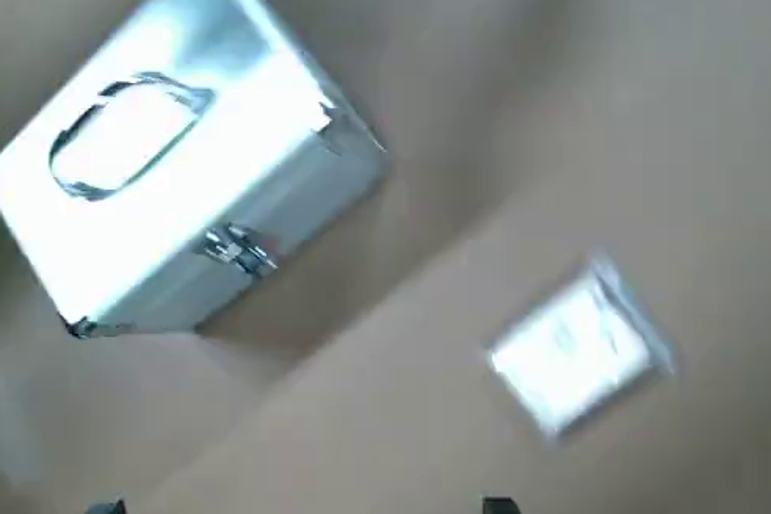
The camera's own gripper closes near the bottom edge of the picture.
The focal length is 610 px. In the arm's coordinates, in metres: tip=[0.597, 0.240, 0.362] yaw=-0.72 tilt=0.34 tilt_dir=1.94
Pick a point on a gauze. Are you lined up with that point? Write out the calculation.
Gauze: at (580, 345)
Where the gripper would land: (467, 376)
Error right in the picture ≈ 0.085 m
Error up in the picture ≈ 0.027 m
Picture right, in the arm's axes = (cos(yaw), sin(yaw)) = (cos(-0.72), sin(-0.72)) = (0.752, -0.659)
Picture up, in the arm's axes = (-sin(yaw), cos(yaw)) = (0.659, 0.752)
Move = error right × picture right + error up × picture up = 0.085 × (0.752, -0.659) + 0.027 × (0.659, 0.752) = (0.082, -0.036) m
New position = tip + move = (0.597, 0.240) + (0.082, -0.036) = (0.679, 0.204) m
Length of the move = √(0.082² + (-0.036)²) = 0.090 m
Lined up (within 0.02 m)? 0.090 ≥ 0.02, so no
